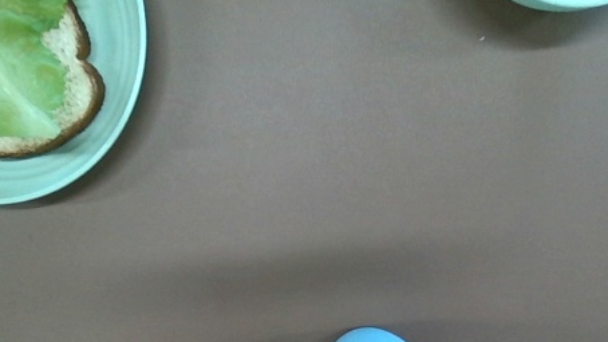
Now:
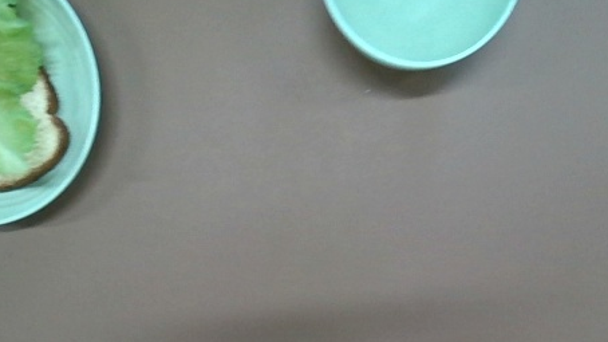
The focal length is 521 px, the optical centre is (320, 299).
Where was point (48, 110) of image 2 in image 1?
[78, 54]
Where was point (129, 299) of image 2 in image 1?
[178, 293]
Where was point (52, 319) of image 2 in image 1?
[84, 317]
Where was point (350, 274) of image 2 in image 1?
[446, 266]
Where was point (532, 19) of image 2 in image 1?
out of view
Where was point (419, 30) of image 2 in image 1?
out of view
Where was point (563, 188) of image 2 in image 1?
out of view
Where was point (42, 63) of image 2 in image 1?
out of view
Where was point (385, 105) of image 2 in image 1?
[502, 57]
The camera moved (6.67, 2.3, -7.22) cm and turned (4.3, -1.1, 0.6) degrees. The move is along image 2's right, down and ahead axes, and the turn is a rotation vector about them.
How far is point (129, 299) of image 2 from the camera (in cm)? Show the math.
Same point in image 1: (178, 293)
Lens distortion: small
With the camera's turn undone = (178, 293) rotated by (-4.3, 1.1, -0.6) degrees = (189, 334)
Disparity in x = 189 − 129 = 60 px
Pixels from centre = 189 − 320 = -131 px
Depth = (focal length × move right − pixels from centre × move ahead) ÷ disparity = (521 × 6.67 − (-131) × (-7.22)) ÷ 60 = (3475.07 − 945.82) ÷ 60 = 2529.25 ÷ 60 = 42.2 cm
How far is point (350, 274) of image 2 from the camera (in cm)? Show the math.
Same point in image 1: (446, 266)
Lens distortion: small
With the camera's turn undone = (446, 266) rotated by (-4.3, 1.1, -0.6) degrees = (456, 304)
Disparity in x = 456 − 350 = 106 px
Pixels from centre = 456 − 320 = 136 px
Depth = (focal length × move right − pixels from centre × move ahead) ÷ disparity = (521 × 6.67 − 136 × (-7.22)) ÷ 106 = (3475.07 − (-981.92)) ÷ 106 = 4456.99 ÷ 106 = 42.0 cm
